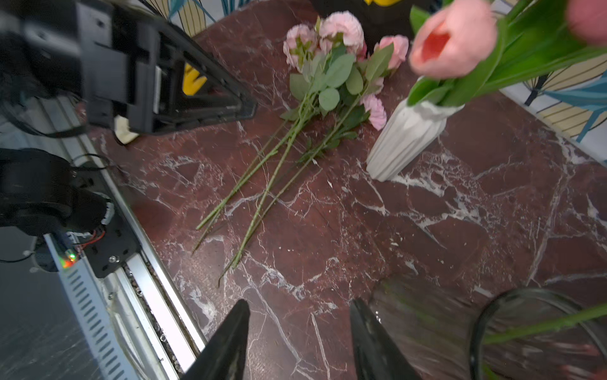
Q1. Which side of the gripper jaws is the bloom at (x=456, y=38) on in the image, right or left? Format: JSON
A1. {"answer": "right"}

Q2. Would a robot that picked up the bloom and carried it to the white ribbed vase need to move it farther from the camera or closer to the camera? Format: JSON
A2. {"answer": "farther"}

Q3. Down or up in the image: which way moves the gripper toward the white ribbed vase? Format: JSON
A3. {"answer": "up"}

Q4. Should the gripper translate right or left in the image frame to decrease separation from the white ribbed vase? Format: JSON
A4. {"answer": "right"}

